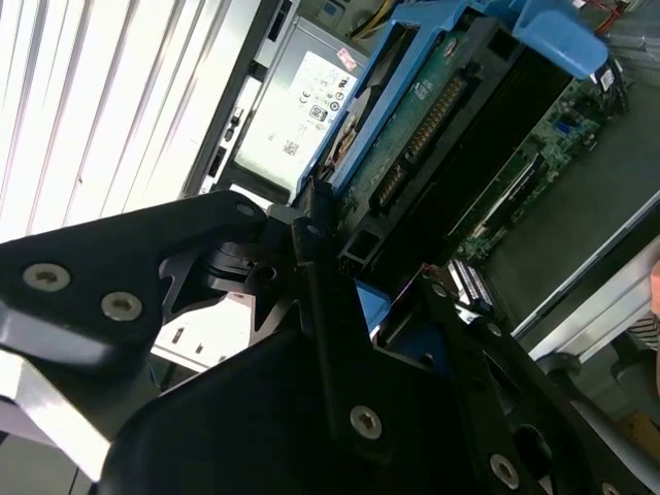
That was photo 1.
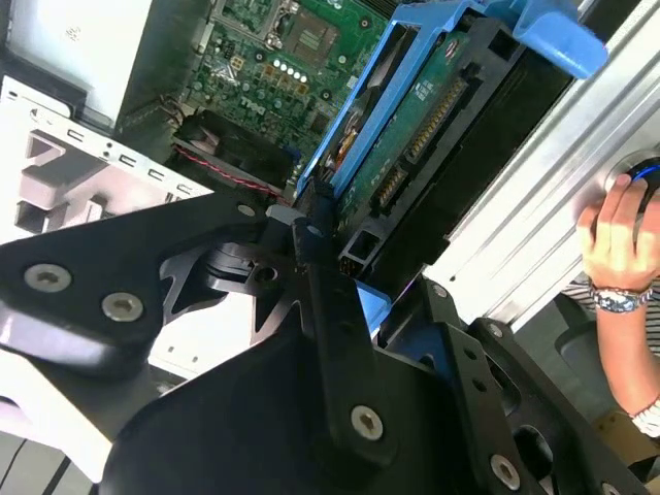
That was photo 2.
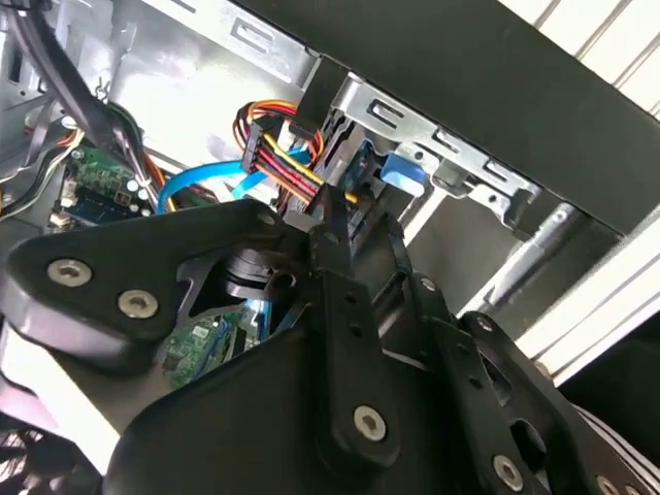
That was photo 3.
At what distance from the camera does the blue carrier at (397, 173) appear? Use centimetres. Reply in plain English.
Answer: Around 14.9 cm.
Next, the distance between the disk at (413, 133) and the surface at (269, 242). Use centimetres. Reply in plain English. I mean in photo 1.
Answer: It comes to 5.0 cm.
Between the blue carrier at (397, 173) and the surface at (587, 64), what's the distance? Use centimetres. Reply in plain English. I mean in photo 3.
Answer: Approximately 23.5 cm.
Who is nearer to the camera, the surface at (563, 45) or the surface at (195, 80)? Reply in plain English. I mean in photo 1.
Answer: Looks like the surface at (563, 45).
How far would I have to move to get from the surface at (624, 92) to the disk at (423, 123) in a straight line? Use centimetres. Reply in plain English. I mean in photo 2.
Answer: The distance is about 44.6 cm.
